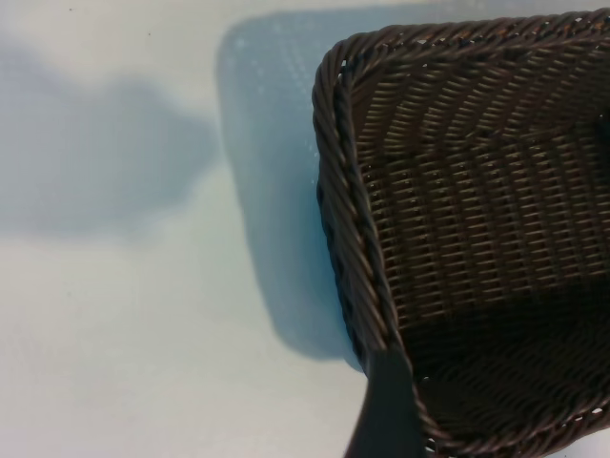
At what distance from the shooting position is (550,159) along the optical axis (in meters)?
0.358

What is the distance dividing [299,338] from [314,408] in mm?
45

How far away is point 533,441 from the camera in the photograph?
234mm

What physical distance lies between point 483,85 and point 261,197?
15.3 cm

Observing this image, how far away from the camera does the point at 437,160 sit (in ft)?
1.109

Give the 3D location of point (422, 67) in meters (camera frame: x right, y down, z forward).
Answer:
(0.059, -0.078, 0.262)

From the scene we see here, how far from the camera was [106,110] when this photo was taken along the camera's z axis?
0.305 meters

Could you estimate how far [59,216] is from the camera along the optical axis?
0.946 feet

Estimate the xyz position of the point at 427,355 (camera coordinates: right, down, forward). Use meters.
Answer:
(0.074, 0.089, 0.314)

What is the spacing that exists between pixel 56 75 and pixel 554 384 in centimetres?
33.4

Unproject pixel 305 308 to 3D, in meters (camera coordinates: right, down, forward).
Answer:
(-0.003, 0.062, 0.324)

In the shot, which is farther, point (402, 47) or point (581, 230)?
point (581, 230)

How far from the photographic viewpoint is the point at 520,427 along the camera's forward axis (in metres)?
0.231

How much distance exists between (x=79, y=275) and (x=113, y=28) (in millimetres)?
156

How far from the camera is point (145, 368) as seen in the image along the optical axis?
0.950 feet

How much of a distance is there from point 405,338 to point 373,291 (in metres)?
0.105

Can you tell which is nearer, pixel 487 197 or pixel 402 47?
pixel 402 47

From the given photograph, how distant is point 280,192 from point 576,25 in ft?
0.642

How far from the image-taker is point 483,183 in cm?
34.4

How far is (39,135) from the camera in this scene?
0.292 m
